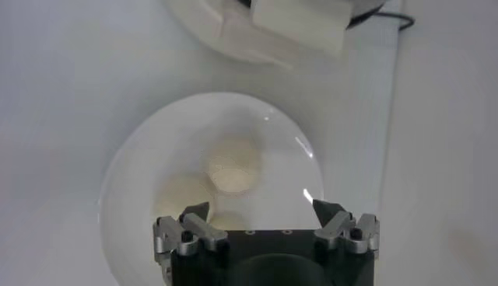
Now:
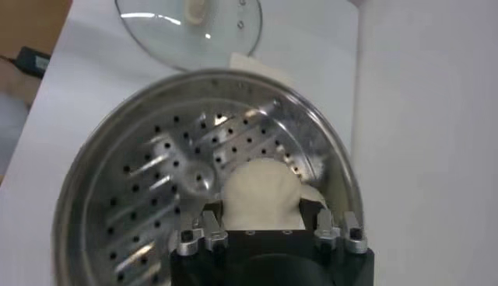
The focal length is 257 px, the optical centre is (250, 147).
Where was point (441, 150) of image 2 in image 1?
out of view
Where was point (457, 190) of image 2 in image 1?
out of view
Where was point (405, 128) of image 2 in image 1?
out of view
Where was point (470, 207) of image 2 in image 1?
out of view
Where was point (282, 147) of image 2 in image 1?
out of view
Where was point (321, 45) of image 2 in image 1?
out of view
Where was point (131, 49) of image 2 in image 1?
out of view
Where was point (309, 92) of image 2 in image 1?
out of view
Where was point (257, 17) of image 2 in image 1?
out of view
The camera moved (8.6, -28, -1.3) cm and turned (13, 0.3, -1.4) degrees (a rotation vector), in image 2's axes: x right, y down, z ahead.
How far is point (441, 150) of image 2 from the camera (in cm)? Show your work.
Same point in image 1: out of view, so can't triangulate
Estimated depth ≈ 42.1 cm
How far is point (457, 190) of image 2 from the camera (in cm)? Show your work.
Same point in image 1: out of view, so can't triangulate
Estimated depth ≈ 38.6 cm
